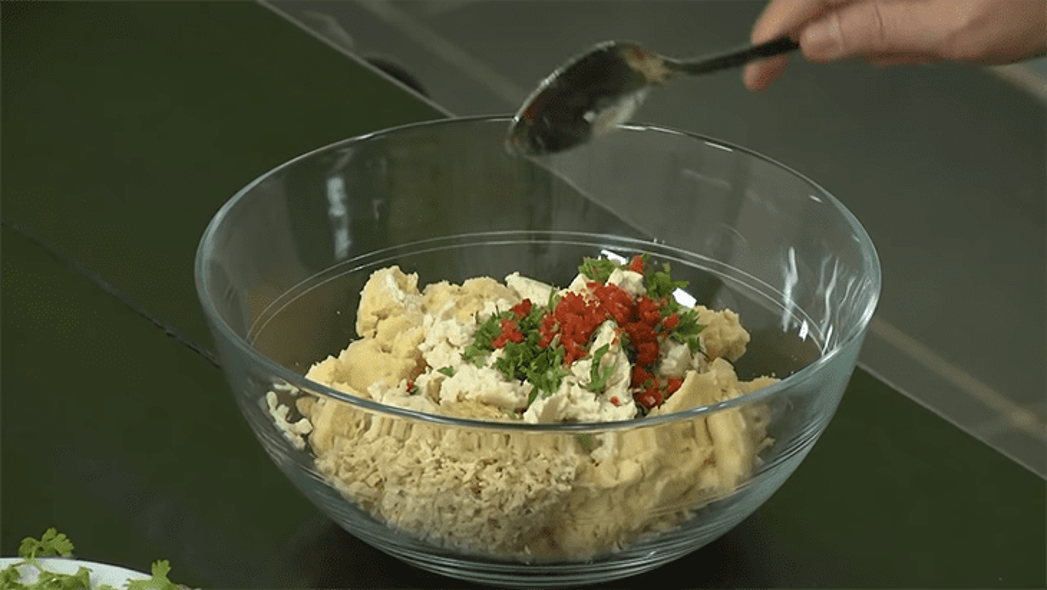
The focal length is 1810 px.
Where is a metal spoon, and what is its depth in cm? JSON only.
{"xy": [610, 92], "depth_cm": 69.8}
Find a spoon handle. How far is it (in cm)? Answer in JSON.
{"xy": [736, 56], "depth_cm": 67.2}
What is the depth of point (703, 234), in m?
0.751
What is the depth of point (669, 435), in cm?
58.1
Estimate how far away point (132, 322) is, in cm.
80.0
